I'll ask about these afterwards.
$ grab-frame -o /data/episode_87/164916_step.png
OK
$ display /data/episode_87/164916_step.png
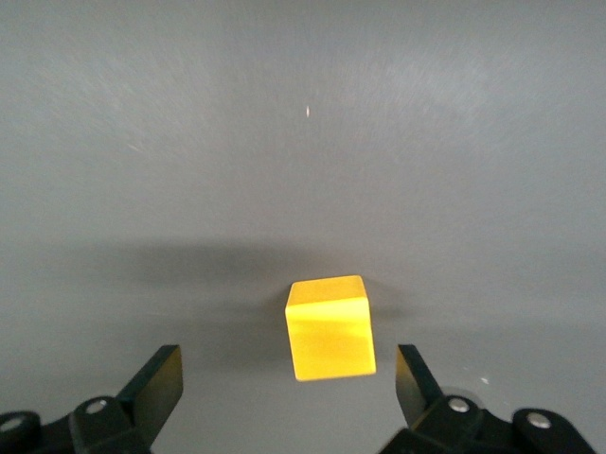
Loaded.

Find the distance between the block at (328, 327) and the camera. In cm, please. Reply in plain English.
That's 21.1 centimetres.
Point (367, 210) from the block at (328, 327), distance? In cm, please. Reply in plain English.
Around 9.1 centimetres.
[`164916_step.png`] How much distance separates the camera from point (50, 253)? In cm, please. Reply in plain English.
It's 27.5 centimetres away.
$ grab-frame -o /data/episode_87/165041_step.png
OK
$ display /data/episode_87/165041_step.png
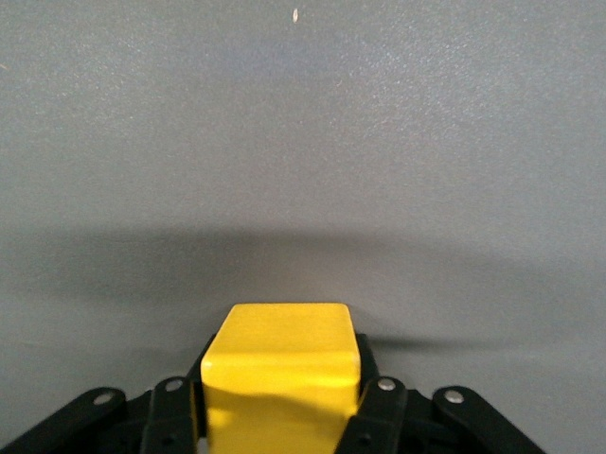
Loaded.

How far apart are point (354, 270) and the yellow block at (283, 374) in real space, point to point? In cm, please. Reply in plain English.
Close to 6.0 centimetres.
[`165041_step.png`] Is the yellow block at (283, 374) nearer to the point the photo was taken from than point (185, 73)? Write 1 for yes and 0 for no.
1
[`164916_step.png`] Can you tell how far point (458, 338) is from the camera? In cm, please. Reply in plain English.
Roughly 27.2 centimetres.
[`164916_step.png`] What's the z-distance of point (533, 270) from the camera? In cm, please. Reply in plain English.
The camera is 26.2 centimetres from point (533, 270).
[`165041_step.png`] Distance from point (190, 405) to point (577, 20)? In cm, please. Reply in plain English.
It comes to 19.7 centimetres.
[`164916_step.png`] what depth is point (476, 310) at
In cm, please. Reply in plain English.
Depth: 26.8 centimetres.
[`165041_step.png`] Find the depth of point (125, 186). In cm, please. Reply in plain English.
Estimated at 15.8 centimetres.
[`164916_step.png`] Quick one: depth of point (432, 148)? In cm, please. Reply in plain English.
The camera is 25.1 centimetres from point (432, 148).
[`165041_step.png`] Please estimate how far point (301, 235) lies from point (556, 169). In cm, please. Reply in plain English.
Around 11.0 centimetres.
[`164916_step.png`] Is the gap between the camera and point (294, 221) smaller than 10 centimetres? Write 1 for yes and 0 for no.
0
